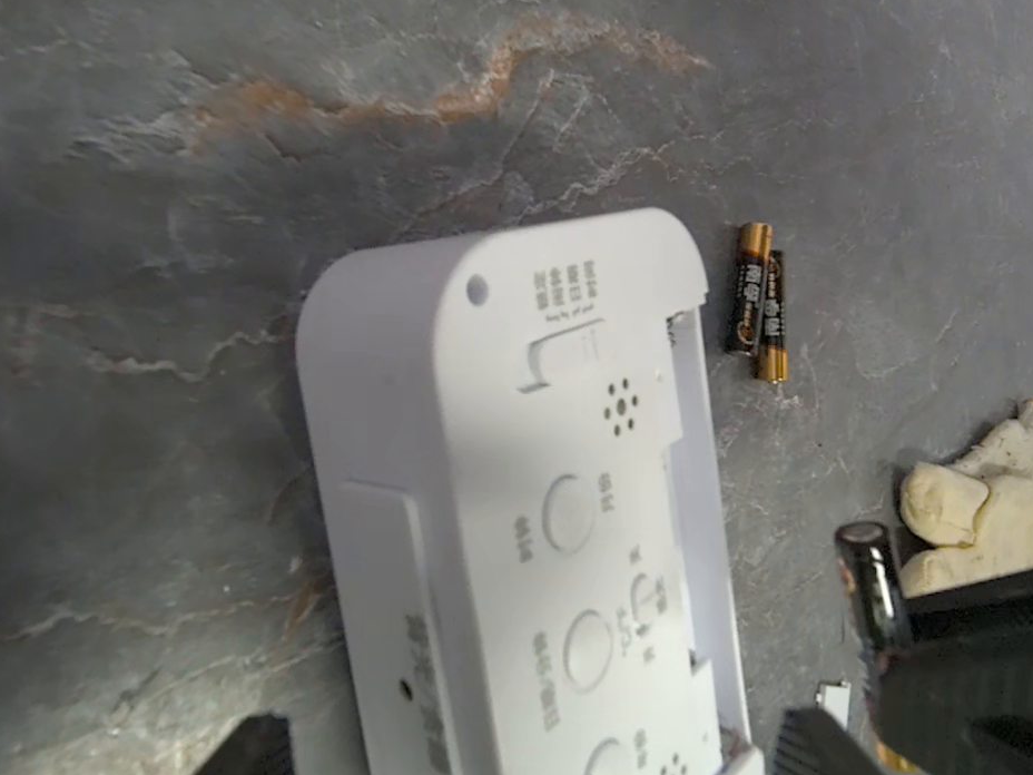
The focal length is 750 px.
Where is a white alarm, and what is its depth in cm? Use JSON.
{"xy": [505, 393], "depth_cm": 11.6}
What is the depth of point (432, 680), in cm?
11.8
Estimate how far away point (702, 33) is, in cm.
24.6
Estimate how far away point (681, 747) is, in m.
0.147
